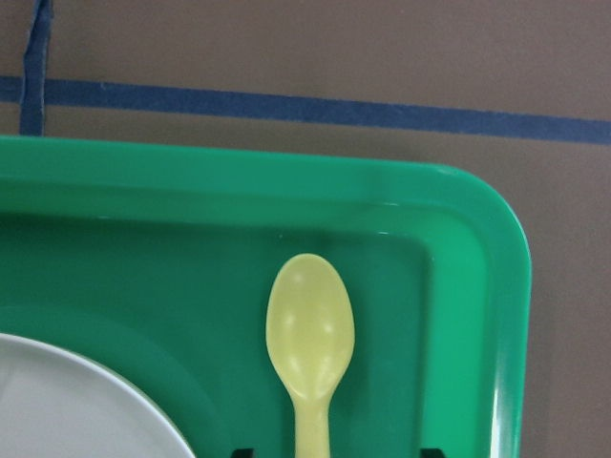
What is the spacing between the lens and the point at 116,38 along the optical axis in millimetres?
172

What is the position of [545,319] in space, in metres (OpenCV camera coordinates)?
(0.100, 0.037, 0.186)

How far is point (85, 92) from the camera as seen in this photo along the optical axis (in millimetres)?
172

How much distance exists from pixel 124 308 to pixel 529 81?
18.7 cm

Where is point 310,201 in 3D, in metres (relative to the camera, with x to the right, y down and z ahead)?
(0.002, -0.010, 0.155)

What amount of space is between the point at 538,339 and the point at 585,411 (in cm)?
3.8

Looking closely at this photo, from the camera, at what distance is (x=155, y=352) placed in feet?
0.569

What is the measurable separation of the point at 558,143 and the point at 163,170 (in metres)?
0.157

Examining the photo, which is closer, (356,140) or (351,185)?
(351,185)

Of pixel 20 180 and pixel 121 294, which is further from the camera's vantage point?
pixel 121 294

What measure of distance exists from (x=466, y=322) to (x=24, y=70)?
19.6 centimetres

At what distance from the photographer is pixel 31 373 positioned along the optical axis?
16.4 centimetres

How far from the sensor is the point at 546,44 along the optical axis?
0.601 feet

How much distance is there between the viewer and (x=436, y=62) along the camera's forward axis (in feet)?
0.592

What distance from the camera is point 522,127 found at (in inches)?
7.20

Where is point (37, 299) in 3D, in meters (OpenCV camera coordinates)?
(-0.103, 0.026, 0.170)

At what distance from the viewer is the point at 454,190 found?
154mm

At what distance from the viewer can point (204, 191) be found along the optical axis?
0.491ft

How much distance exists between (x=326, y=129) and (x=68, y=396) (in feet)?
0.463

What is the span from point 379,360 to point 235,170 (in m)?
0.095
